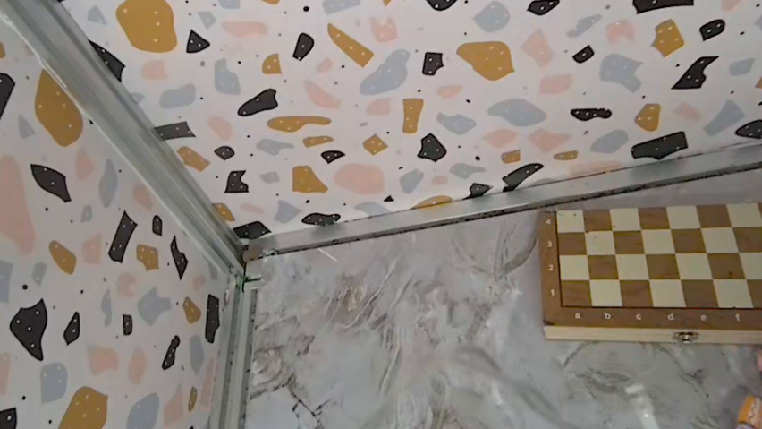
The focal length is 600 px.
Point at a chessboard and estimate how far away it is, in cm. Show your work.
Position in the image: (695, 274)
Opposite edges: (695, 205), (697, 341)
Size in pixels = √((697 - 695)² + (341 - 205)²) = 136 px
True size ≈ 12.3 cm
Depth = focal length × true size / size in pixels = 600 × 12.3 / 136 = 54.3 cm
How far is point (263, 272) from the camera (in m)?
0.747
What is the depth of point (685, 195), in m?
0.625
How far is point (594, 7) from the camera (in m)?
0.534
